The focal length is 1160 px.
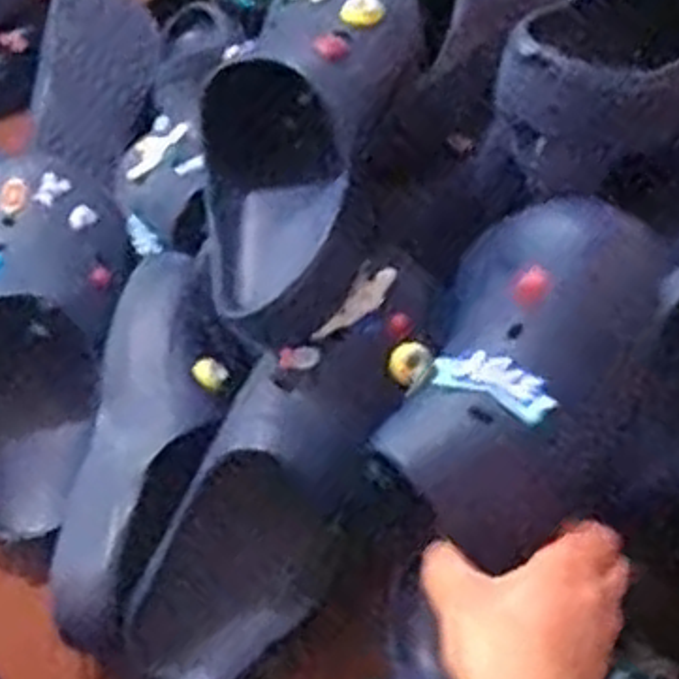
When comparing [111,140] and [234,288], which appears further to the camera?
[111,140]

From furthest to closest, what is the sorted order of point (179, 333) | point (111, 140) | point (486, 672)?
1. point (111, 140)
2. point (179, 333)
3. point (486, 672)

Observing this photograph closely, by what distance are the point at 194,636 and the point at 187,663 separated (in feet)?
0.054

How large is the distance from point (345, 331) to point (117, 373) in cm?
17.5

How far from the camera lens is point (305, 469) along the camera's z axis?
680mm

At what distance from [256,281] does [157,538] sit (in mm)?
166

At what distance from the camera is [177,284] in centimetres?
79.2

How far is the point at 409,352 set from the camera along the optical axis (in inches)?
27.03

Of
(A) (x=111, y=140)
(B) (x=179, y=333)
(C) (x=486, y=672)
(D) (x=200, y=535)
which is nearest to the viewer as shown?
(C) (x=486, y=672)

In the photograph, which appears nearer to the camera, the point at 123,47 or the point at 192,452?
the point at 192,452

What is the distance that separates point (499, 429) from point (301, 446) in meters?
0.153

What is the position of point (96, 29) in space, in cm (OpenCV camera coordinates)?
(-23.8, -30.5, 112.7)

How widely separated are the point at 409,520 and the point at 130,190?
0.424 metres

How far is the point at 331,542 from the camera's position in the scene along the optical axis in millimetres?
692

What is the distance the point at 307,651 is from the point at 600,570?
220mm

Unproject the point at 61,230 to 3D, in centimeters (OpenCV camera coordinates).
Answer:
(-20.2, -7.9, 83.1)

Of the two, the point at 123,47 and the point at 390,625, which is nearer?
the point at 390,625

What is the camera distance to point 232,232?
2.362ft

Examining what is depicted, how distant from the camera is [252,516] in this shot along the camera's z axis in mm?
682

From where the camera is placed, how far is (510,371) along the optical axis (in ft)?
1.824

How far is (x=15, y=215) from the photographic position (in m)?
0.824

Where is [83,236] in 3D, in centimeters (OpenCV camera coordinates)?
(-18.7, -7.6, 83.7)

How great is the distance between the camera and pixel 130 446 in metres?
0.744
